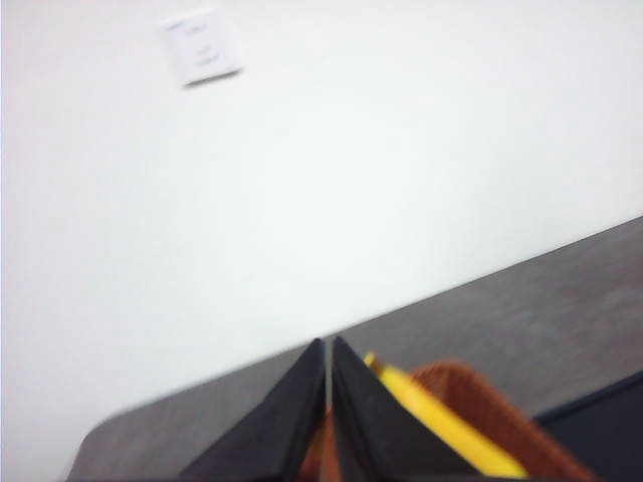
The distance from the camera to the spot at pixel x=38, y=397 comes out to 704 mm.
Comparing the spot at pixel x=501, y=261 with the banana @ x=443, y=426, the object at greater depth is the spot at pixel x=501, y=261.
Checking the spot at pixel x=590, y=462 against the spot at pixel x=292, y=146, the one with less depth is the spot at pixel x=590, y=462.
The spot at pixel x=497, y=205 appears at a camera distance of 853 mm.
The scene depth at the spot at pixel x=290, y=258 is 764 mm.
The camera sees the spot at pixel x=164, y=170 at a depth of 680 mm.
